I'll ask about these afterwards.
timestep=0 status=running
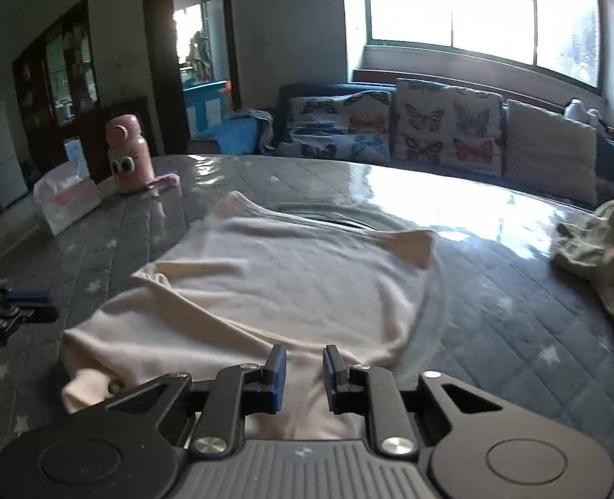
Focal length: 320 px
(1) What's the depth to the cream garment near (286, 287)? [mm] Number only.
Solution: 307
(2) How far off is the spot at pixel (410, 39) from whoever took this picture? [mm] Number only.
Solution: 2095
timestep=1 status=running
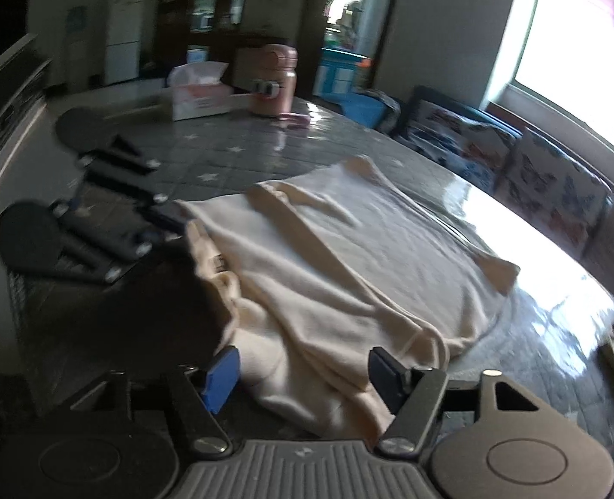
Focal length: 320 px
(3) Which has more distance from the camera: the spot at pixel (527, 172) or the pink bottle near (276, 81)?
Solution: spot at pixel (527, 172)
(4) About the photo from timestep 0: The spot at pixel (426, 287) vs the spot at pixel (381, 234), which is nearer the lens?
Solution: spot at pixel (426, 287)
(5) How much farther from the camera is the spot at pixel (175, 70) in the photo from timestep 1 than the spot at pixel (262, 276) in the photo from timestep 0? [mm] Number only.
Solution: 162
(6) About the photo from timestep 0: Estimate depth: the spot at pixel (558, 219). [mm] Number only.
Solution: 409
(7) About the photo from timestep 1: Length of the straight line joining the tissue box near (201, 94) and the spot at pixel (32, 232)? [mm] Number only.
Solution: 480
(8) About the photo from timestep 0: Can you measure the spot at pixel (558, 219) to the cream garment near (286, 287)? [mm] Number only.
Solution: 459
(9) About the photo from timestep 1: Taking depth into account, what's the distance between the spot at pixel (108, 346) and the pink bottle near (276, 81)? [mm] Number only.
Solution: 550
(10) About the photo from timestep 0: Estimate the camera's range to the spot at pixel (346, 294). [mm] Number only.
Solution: 295
